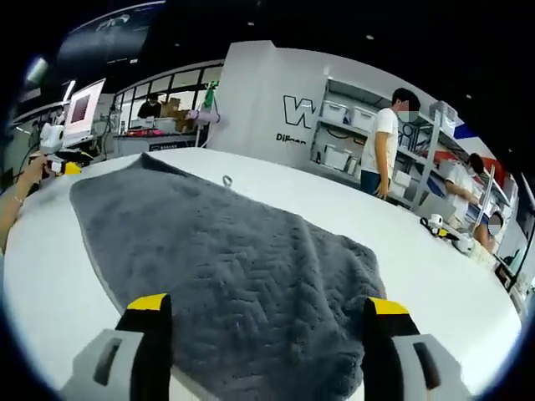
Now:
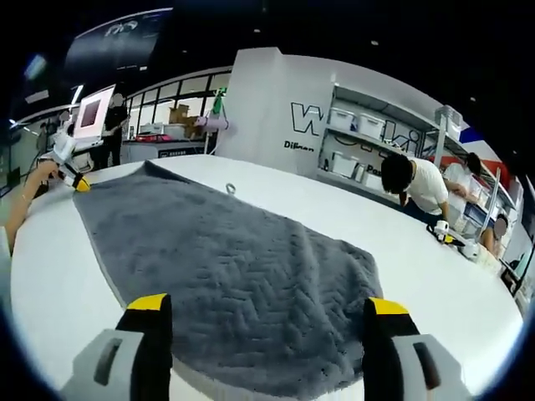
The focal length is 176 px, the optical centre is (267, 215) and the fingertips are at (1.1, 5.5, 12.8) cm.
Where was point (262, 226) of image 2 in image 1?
[261, 221]
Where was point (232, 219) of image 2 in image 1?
[231, 213]
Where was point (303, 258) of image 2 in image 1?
[306, 251]
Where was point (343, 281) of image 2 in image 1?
[343, 277]
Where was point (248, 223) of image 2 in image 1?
[247, 217]
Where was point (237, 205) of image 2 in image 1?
[235, 198]
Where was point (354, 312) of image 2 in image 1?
[353, 309]
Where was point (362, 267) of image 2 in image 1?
[363, 264]
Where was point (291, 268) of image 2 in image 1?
[294, 263]
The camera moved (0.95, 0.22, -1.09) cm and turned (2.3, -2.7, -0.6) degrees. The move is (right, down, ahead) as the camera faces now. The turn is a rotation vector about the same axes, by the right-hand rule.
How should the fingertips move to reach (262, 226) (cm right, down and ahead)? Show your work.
In image 1: (261, 221)
Lens distortion: small
With the camera's turn undone = (261, 221) rotated by (-2.3, 2.7, 0.6) degrees = (269, 228)
Parallax in x = 269 - 262 = 7 px, too small to triangulate
Estimated depth ~ 29.5 cm
Right of the camera ~ -1.0 cm
Down from the camera ~ 2.0 cm
From the fingertips = (right, down, depth) - fingertips = (-1.0, 2.0, 29.5) - (1.1, 5.5, 12.8) = (-2.1, -3.5, 16.7) cm
If I closed now, would that point be between the fingertips? no
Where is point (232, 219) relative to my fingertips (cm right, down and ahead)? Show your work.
In image 1: (231, 213)
Lens distortion: small
With the camera's turn undone = (231, 213) rotated by (-2.3, 2.7, 0.6) degrees = (240, 220)
Parallax in x = 240 - 232 = 8 px, too small to triangulate
Estimated depth ~ 30.4 cm
Right of the camera ~ -6.2 cm
Down from the camera ~ 0.7 cm
From the fingertips = (right, down, depth) - fingertips = (-6.2, 0.7, 30.4) - (1.1, 5.5, 12.8) = (-7.3, -4.8, 17.6) cm
If I closed now, would that point be between the fingertips? no
